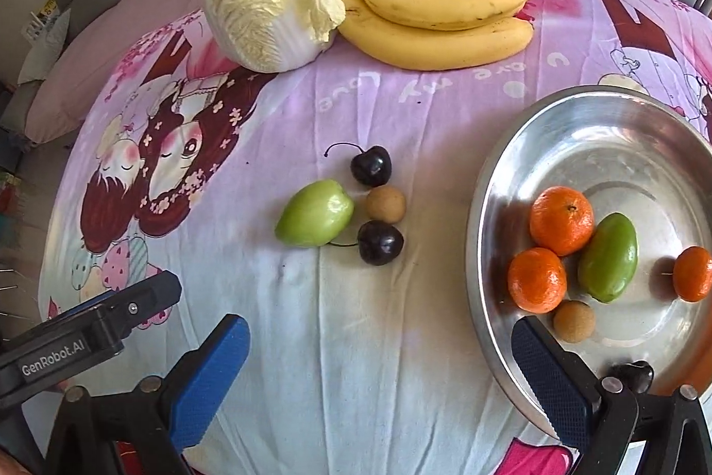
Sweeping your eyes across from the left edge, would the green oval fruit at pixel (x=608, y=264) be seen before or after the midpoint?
after
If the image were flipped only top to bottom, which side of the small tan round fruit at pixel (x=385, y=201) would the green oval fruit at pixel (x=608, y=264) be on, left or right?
right
